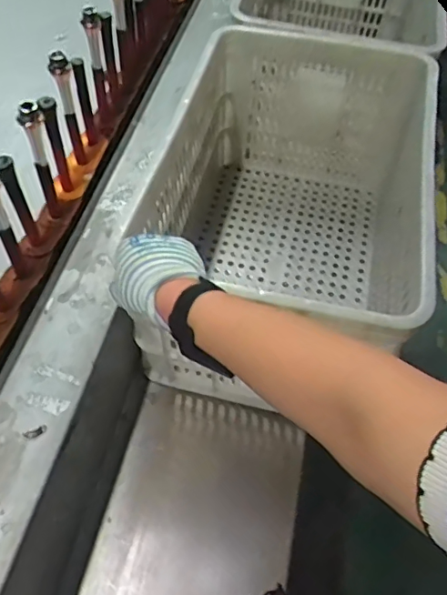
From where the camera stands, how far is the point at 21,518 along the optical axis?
0.523 metres

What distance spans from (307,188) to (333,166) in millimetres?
113

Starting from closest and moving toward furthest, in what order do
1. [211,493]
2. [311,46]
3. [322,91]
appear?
1. [211,493]
2. [311,46]
3. [322,91]

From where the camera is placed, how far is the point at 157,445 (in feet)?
2.559

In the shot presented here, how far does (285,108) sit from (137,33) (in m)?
0.348

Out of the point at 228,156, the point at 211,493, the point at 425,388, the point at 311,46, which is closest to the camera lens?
the point at 425,388

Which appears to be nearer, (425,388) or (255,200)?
(425,388)

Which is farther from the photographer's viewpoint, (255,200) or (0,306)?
(255,200)

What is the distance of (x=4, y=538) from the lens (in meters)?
0.510

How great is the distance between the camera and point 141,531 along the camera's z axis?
27.46 inches

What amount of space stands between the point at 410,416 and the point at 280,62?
87.4 cm

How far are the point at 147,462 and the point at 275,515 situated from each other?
198 mm

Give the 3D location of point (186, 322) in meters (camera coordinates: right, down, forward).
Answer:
(-0.035, 0.023, 0.488)

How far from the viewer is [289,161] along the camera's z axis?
1224 mm

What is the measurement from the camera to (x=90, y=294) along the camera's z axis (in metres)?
0.696

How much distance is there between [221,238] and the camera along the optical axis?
104.7 centimetres

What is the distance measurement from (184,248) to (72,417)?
232 millimetres

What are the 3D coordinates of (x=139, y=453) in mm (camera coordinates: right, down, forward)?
(-124, 231, 769)

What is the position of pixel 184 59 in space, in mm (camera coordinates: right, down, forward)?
(-81, -494, 1074)

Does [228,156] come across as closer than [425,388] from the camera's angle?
No

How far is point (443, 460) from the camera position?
291 mm

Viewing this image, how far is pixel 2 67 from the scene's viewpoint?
102.5cm

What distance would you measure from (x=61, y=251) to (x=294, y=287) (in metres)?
0.449
